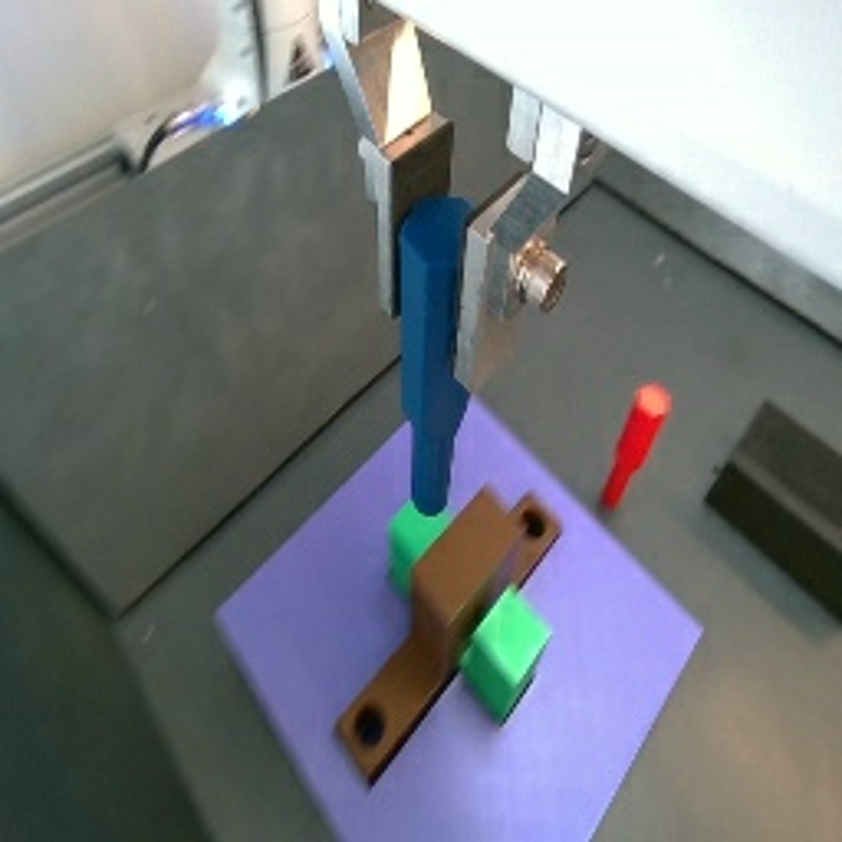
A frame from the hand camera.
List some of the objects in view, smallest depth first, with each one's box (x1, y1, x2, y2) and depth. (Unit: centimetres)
green block: [460, 589, 553, 724], 27.3 cm
brown bracket: [335, 490, 559, 783], 27.5 cm
green block: [388, 503, 454, 595], 30.6 cm
purple square board: [217, 401, 701, 842], 33.9 cm
red plastic peg: [602, 385, 671, 510], 36.4 cm
black rectangular block: [707, 401, 842, 618], 44.4 cm

